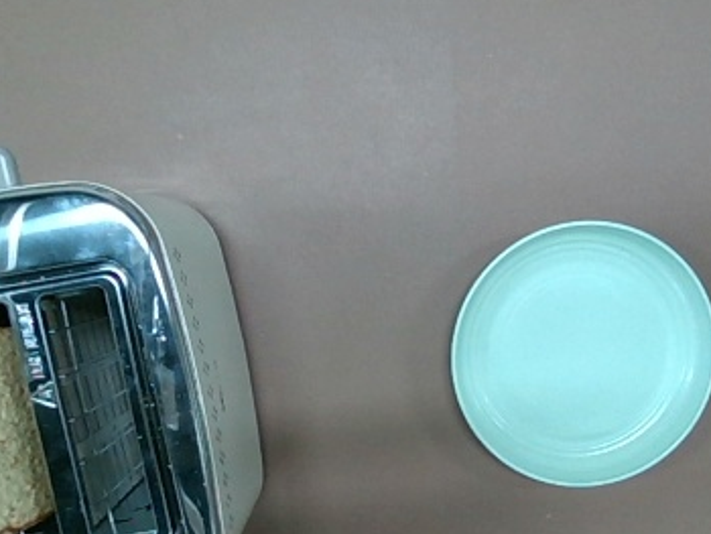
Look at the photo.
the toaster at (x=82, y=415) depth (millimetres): 428
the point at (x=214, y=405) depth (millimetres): 451
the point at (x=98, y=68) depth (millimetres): 592
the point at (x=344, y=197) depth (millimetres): 591
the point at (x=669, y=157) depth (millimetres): 584
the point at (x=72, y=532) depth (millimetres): 418
